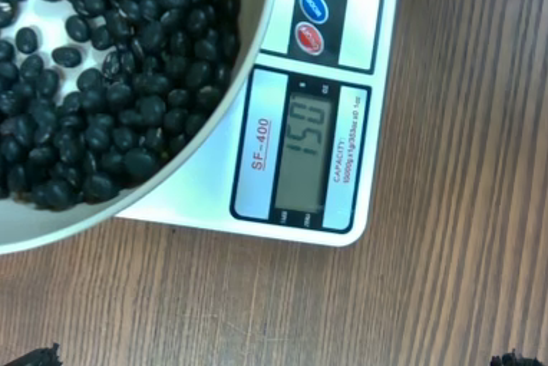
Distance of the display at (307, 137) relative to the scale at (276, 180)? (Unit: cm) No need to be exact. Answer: about 2cm
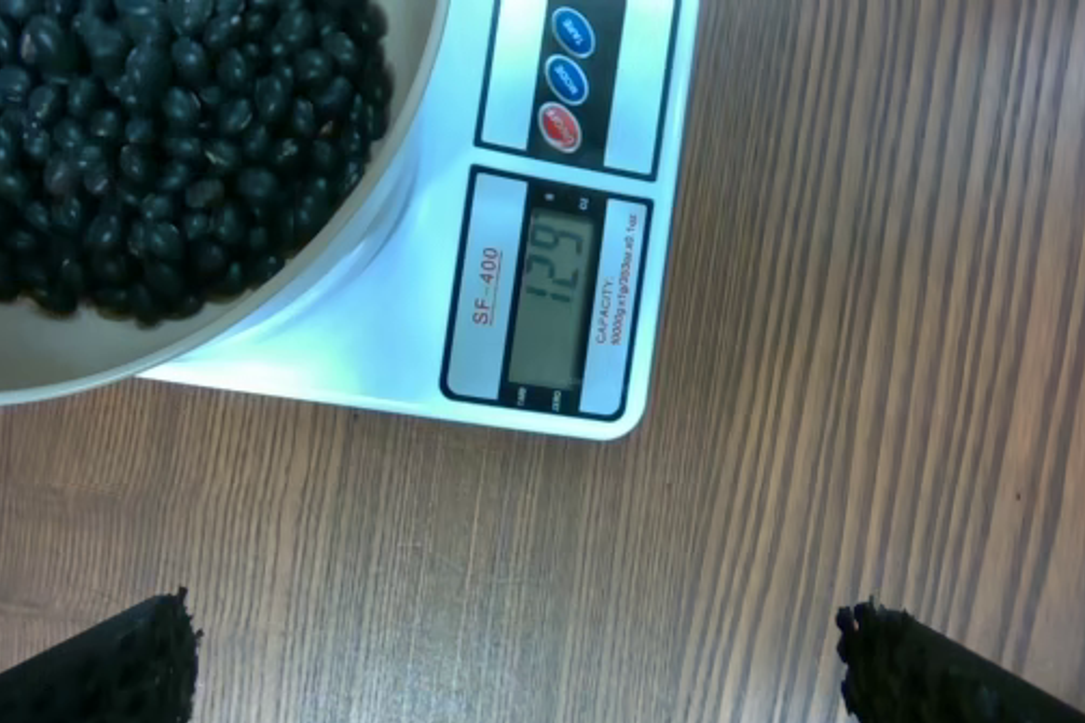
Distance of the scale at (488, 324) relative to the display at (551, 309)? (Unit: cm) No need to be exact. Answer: about 2cm
